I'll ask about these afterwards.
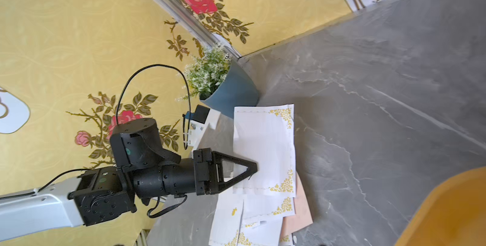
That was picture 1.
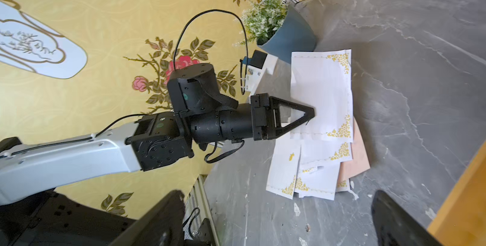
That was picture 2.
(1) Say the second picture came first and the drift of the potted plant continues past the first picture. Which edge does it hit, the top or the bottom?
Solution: the bottom
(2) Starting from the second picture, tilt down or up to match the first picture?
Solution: up
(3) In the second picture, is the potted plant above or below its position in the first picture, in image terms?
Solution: above
